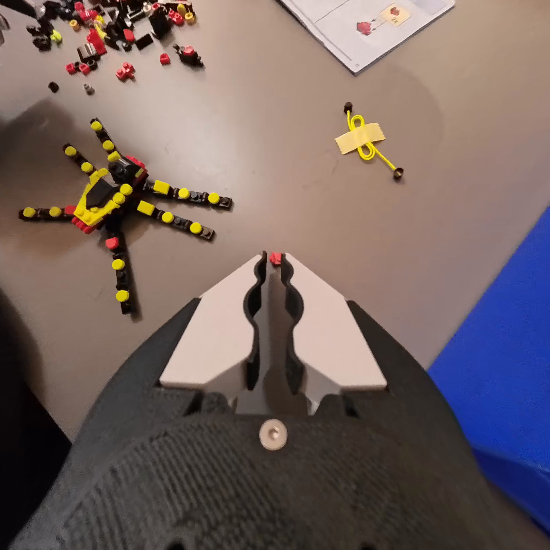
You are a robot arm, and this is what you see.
The point at (445, 70) is at a depth of 18.1 cm.
The point at (62, 306) and the point at (357, 474) are 21.9 cm apart.
The segment joining the point at (0, 388) and the point at (391, 296) has a length of 28.3 cm.
Along the camera's viewing axis, the point at (0, 388) is 16.5 cm out.
